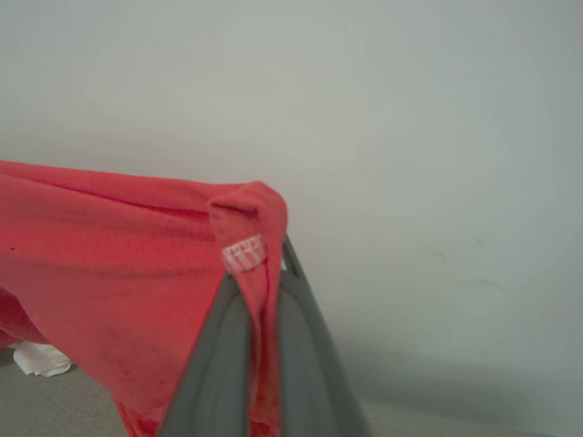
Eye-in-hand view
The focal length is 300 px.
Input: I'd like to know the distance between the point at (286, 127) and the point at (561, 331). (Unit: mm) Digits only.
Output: 367
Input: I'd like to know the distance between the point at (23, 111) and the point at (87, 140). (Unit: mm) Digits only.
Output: 67
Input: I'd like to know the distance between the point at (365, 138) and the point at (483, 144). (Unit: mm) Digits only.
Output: 85
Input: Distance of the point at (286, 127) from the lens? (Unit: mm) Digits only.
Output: 236
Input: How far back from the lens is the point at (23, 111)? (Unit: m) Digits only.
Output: 0.249
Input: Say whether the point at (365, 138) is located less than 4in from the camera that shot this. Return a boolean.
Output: False
